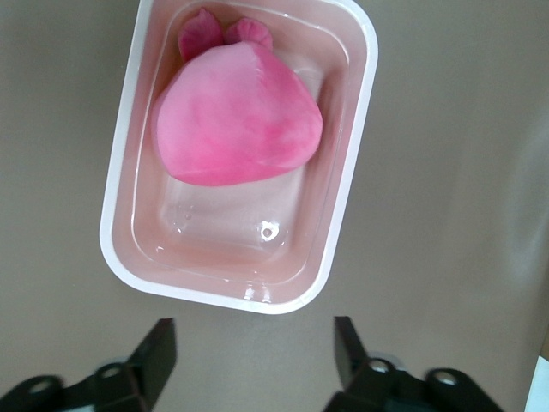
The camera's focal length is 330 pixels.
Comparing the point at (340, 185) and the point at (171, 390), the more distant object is the point at (171, 390).
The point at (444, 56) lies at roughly 0.474 meters from the camera.
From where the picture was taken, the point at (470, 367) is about 0.527 meters away.
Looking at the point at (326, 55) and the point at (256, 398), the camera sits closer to the point at (326, 55).
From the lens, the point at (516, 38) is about 0.480 meters away.
